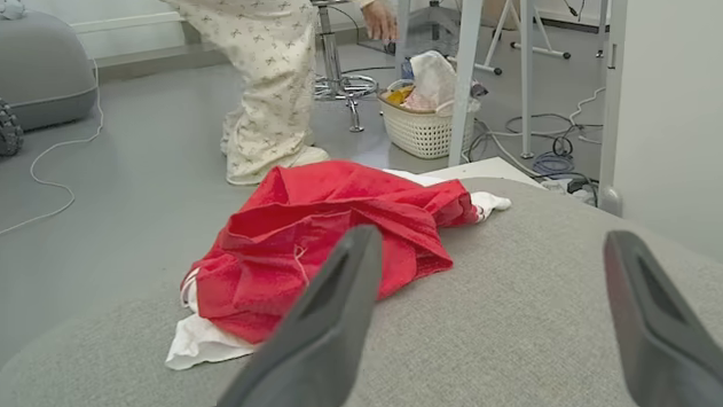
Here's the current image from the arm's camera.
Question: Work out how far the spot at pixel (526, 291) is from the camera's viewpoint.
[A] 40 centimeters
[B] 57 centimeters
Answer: A

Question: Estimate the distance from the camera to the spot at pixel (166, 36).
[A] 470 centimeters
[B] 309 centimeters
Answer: B

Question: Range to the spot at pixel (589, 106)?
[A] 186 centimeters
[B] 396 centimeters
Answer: A

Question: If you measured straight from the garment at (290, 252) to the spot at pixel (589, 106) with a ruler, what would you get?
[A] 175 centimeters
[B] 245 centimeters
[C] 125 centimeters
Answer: A

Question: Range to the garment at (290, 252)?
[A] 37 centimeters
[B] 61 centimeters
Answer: A

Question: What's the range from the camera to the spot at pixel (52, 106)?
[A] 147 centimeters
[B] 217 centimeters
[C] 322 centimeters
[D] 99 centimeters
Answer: B

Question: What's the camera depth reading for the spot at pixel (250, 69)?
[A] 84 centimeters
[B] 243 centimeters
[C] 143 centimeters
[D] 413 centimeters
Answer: C

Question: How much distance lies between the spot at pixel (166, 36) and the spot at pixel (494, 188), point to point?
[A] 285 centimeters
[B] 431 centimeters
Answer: A

